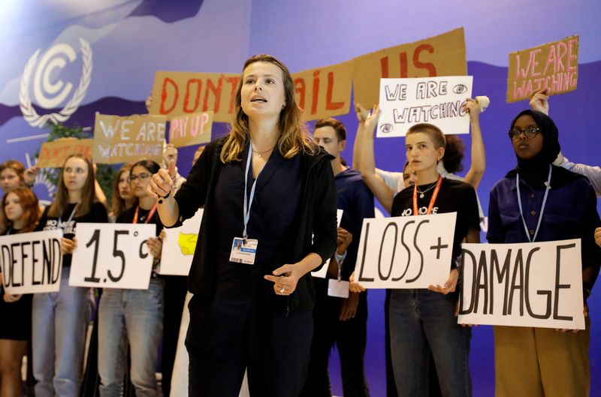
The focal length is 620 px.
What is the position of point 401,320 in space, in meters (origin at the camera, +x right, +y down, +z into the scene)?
(0.51, 0.61, 3.09)

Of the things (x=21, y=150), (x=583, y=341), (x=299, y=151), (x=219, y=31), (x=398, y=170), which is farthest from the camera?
(x=21, y=150)

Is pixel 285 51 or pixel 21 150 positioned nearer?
pixel 285 51

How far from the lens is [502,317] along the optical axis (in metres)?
2.77

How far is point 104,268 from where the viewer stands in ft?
12.7

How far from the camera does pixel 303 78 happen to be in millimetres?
4285

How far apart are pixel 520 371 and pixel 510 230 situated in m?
0.66

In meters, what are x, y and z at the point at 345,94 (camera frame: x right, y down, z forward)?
(0.29, -0.68, 4.06)

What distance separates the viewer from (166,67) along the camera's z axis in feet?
21.7

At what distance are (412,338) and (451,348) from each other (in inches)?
7.8

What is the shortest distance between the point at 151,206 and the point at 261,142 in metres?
2.29

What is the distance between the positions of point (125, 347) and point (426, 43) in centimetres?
270

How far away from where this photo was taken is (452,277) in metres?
2.96

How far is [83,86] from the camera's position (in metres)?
7.29

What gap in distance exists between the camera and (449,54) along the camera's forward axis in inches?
145

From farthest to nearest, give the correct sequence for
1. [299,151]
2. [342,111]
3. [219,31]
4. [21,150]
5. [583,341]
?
[21,150] > [219,31] > [342,111] > [583,341] > [299,151]

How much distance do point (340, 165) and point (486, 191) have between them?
1.26m

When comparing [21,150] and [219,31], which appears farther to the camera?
[21,150]

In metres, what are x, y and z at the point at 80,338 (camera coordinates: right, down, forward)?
(-1.46, 0.93, 4.09)

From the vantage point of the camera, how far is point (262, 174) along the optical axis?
6.28ft

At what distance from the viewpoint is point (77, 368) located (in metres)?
4.09

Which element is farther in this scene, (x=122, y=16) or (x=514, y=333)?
(x=122, y=16)

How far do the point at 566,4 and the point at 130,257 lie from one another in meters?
3.29
